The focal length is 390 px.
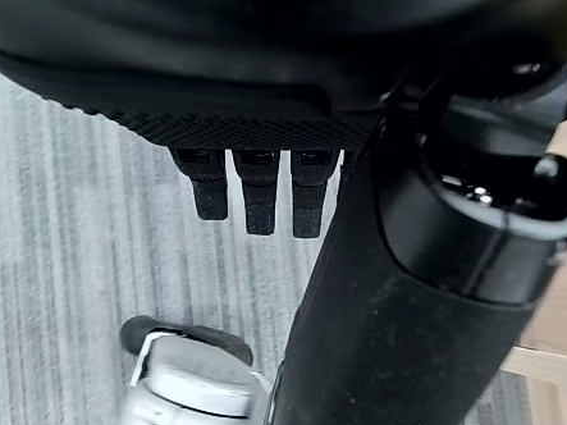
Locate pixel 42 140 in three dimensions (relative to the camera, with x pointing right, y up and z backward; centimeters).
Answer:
(-33.8, 10.1, -55.8)

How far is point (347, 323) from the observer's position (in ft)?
0.218

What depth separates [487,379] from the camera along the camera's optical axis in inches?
2.55

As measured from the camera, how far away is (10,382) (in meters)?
0.524

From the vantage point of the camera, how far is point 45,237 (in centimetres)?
54.9

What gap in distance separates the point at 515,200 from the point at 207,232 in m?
0.553

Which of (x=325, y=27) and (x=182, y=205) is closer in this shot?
(x=325, y=27)

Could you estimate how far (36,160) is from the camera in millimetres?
555

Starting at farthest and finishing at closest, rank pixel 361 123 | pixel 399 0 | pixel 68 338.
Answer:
pixel 68 338, pixel 361 123, pixel 399 0

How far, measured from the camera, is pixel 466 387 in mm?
64

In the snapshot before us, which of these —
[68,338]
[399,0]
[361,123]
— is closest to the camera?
[399,0]

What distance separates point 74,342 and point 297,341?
569 mm

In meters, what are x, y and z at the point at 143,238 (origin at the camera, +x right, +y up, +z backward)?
(-0.204, -0.039, -0.572)

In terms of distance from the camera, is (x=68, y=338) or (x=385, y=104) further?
(x=68, y=338)

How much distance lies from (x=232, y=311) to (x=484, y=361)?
551mm

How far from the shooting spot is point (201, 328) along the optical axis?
56.9 cm

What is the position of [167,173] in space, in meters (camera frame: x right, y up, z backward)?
(-0.174, 0.058, -0.585)

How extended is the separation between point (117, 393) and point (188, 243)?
0.755ft

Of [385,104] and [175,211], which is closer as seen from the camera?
[385,104]

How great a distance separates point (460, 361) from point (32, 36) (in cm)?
7.8

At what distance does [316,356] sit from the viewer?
0.240 ft

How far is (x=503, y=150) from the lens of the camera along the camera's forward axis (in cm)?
5.7

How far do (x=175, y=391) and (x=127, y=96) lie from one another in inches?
9.14
